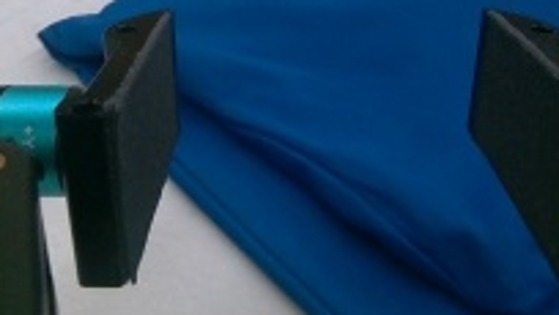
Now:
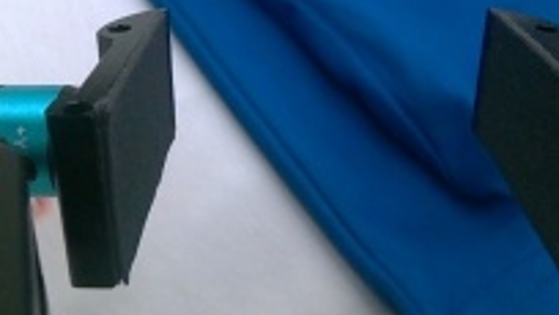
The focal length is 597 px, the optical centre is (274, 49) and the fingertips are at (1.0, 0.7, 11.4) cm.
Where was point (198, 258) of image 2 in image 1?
out of view
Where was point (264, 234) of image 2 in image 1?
out of view
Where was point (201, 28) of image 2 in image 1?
[213, 188]
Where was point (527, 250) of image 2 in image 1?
out of view
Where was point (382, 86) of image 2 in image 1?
[394, 229]
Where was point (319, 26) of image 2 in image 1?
[327, 179]
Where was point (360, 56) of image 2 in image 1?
[366, 199]
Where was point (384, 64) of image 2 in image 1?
[390, 203]
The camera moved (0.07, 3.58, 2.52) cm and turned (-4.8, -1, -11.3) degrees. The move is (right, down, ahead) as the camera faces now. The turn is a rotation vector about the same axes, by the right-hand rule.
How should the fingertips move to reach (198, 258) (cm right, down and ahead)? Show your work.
Same point in image 1: out of view, so can't triangulate
Depth by eye ≈ 13.5 cm
Right of the camera = (x − centre x) × depth / focal length = (198 − 274) × 13.5 / 597 = -1.7 cm
Down from the camera = (y − centre y) × depth / focal length = (258 − 49) × 13.5 / 597 = 4.7 cm
From the fingertips = (right, down, depth) − fingertips = (-1.7, 4.7, 13.5) − (1.0, 0.7, 11.4) = (-2.7, 4.0, 2.1) cm
If I closed now, would that point be between the fingertips? no
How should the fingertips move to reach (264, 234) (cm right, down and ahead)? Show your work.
Same point in image 1: out of view, so can't triangulate
Depth by eye ≈ 14.1 cm
Right of the camera = (x − centre x) × depth / focal length = (264 − 274) × 14.1 / 597 = -0.2 cm
Down from the camera = (y − centre y) × depth / focal length = (234 − 49) × 14.1 / 597 = 4.4 cm
From the fingertips = (right, down, depth) − fingertips = (-0.2, 4.4, 14.1) − (1.0, 0.7, 11.4) = (-1.2, 3.7, 2.7) cm
If I closed now, would that point be between the fingertips? no
